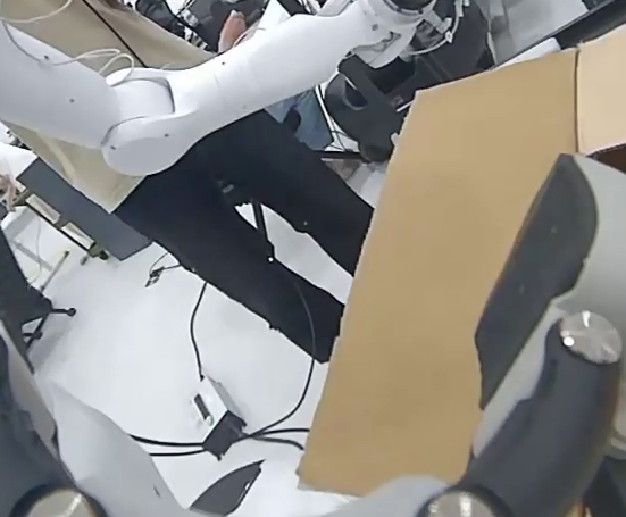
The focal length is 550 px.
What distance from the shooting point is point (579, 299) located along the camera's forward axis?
80mm

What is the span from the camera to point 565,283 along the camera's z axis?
0.268 ft

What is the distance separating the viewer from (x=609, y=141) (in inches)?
11.97

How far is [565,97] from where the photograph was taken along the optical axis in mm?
333

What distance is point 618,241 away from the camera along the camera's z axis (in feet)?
0.261

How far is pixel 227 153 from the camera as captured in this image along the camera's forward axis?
0.963 m

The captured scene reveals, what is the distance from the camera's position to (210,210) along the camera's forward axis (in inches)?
39.02

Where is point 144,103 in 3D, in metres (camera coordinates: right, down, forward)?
(-0.199, -0.166, 0.612)

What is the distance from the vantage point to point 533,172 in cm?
32.0

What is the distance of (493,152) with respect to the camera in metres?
0.340
